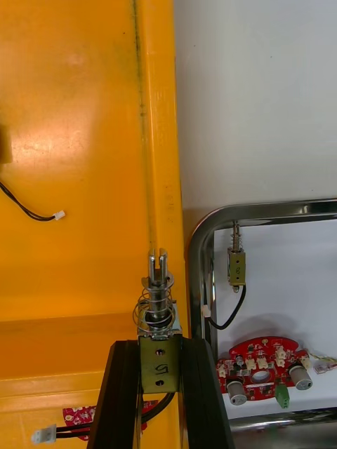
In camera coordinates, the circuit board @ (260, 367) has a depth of 26 cm.
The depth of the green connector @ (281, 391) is 27 cm.
